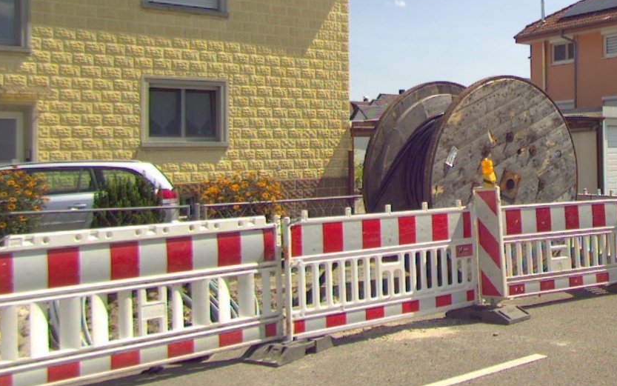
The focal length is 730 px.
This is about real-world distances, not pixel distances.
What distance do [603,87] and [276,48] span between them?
59.4 feet

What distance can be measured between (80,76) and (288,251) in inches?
424

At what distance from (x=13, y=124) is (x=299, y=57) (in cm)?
626

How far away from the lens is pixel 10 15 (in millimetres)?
15319

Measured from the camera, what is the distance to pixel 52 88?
1560cm

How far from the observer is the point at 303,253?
6381mm

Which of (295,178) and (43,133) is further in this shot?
(295,178)

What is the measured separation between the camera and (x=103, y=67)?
52.6 ft

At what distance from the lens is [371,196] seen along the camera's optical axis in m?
8.84

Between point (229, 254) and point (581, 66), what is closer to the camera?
point (229, 254)

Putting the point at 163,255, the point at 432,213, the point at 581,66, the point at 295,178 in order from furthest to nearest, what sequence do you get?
1. the point at 581,66
2. the point at 295,178
3. the point at 432,213
4. the point at 163,255

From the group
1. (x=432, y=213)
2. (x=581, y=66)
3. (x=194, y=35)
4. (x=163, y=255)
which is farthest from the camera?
(x=581, y=66)

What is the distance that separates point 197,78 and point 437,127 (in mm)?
10091

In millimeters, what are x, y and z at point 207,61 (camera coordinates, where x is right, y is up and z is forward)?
(-2209, 2867, 17044)

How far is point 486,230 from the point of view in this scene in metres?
7.07

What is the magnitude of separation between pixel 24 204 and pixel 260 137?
8.68 m

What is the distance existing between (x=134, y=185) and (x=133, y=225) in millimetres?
618

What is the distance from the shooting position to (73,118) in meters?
15.9

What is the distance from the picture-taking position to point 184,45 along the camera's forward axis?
1677cm

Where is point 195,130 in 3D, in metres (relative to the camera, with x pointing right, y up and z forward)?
(-2.46, 1.38, 17.21)

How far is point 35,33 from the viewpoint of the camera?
15.4 m

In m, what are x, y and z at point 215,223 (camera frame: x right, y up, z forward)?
(-1.22, -0.38, 10.52)

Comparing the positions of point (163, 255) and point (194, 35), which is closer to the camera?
point (163, 255)
